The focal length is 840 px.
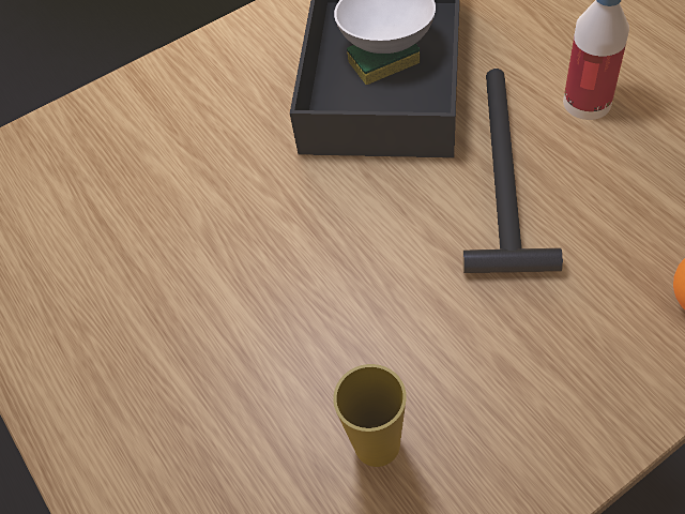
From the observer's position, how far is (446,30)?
118.4 cm

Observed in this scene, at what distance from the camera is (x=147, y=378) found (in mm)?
917

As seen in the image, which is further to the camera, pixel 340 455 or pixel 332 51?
pixel 332 51

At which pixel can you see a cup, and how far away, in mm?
[371, 408], 830 mm

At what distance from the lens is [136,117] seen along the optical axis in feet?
3.757

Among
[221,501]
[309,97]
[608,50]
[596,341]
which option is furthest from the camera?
[309,97]

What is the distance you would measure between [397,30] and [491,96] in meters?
0.171

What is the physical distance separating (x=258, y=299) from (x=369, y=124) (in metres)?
0.253

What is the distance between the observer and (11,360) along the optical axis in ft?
3.105

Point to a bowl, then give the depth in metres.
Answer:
[384, 23], 1.160 metres

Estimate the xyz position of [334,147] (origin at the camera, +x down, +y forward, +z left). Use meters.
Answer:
(-0.139, 1.061, 0.010)

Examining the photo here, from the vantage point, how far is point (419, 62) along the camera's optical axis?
1148mm

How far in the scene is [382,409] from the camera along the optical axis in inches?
32.64

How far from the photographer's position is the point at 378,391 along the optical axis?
0.804 m

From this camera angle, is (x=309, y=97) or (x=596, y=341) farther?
(x=309, y=97)

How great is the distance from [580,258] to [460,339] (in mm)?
175

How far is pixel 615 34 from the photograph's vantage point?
3.153 feet

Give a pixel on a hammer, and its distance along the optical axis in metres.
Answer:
[506,200], 0.975 metres

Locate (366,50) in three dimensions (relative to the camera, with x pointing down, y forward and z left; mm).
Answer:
(-272, 1107, -32)

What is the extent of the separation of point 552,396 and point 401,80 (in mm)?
493
